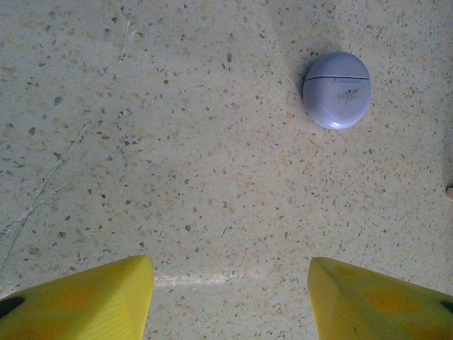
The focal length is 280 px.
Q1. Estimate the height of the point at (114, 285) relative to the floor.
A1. It's 8.5 cm up.

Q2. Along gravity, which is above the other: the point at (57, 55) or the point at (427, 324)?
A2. The point at (427, 324) is higher.

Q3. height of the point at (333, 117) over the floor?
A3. It's 1.8 cm up.

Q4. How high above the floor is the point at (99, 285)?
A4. Its height is 8.4 cm.

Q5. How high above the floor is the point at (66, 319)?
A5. Its height is 9.7 cm.

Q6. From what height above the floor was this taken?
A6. The camera is at 15.8 cm.

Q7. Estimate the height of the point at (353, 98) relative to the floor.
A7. It's 2.1 cm up.

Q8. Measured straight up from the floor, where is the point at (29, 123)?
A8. Its height is 0.0 cm.

